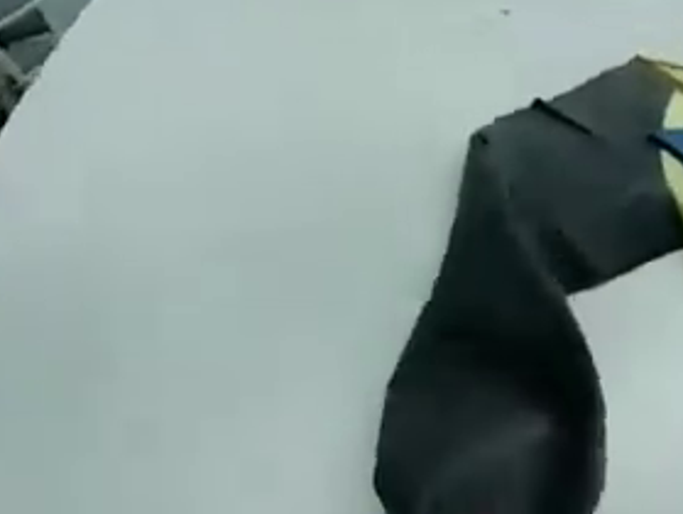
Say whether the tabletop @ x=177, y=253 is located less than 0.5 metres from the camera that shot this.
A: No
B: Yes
B

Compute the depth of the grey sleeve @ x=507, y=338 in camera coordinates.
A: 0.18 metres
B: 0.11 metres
A

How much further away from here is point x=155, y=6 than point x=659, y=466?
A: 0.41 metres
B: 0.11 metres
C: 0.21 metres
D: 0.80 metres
A

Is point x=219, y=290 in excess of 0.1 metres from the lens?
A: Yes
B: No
A

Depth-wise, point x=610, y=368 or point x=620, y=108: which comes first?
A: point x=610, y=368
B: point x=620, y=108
A

